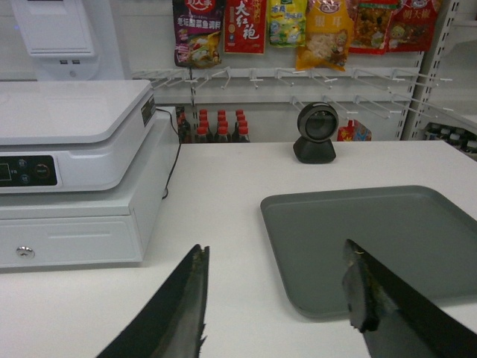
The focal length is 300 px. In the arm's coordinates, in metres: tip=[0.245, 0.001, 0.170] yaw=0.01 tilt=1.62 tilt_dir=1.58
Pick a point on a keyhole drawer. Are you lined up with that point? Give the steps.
Keyhole drawer: pixel (75, 224)
Spot straight below the gripper: below the image
Offset right in the image ≈ -0.216 m
Offset up in the image ≈ 0.224 m
Image right, in the arm's axes = (cos(yaw), sin(yaw)) = (cos(0.01), sin(0.01)) = (1.000, 0.010)
Image up, in the arm's axes = (-sin(yaw), cos(yaw)) = (-0.010, 1.000)
Move = offset right × image right + offset up × image up = -0.216 × (1.000, 0.010) + 0.224 × (-0.010, 1.000) = (-0.218, 0.222) m
New position = tip + move = (0.245, 0.001) + (-0.218, 0.222) = (0.027, 0.223) m
Length of the move = √((-0.218)² + 0.222²) = 0.311 m
Lined up (within 0.02 m)? 0.311 ≥ 0.02, so no
